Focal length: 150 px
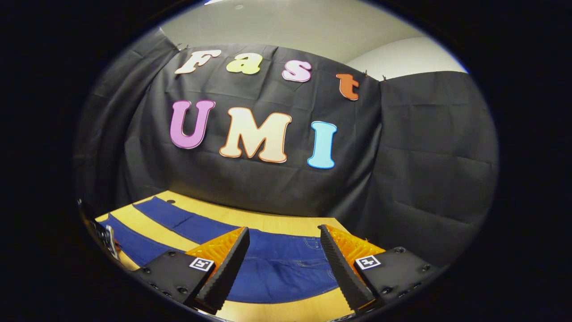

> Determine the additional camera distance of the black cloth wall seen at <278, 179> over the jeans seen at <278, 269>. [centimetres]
44.6
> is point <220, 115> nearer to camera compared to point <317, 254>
no
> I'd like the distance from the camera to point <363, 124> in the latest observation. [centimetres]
85.8
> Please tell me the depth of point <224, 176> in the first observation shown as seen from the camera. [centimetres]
70.8
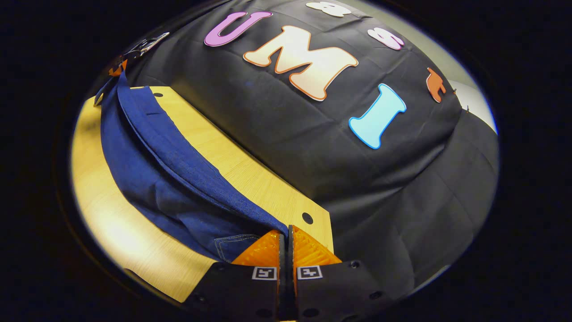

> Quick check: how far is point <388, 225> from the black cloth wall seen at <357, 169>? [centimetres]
39.1
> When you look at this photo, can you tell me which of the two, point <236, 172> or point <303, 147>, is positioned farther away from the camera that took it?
point <303, 147>
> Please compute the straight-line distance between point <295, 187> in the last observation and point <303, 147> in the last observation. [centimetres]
20.1
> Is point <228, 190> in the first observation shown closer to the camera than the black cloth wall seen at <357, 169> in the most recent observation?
no
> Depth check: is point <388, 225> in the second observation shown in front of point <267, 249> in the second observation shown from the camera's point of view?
no
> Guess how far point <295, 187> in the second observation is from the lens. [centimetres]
59.3
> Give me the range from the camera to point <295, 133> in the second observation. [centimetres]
48.7
